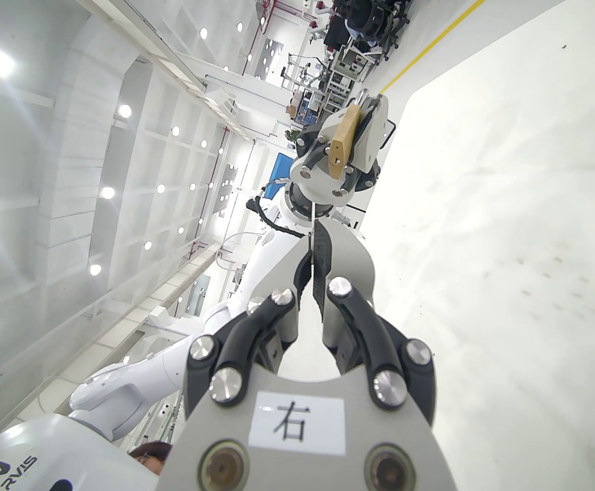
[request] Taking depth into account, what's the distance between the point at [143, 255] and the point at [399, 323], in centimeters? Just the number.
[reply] 524.7
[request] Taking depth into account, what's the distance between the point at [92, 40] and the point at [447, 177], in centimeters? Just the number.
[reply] 366.6
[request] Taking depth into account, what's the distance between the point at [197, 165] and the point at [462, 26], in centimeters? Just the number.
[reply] 531.4
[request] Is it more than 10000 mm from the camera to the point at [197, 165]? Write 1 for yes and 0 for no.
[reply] 0
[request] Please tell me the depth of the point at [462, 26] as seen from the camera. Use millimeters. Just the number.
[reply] 1713
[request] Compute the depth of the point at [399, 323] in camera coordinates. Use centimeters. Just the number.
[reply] 36.0
